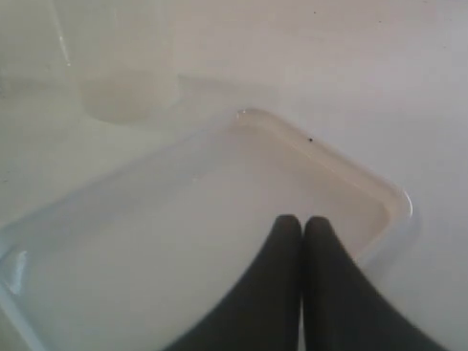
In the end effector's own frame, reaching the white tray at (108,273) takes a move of 10.6 cm to the left, 8.9 cm down and 12.3 cm forward.
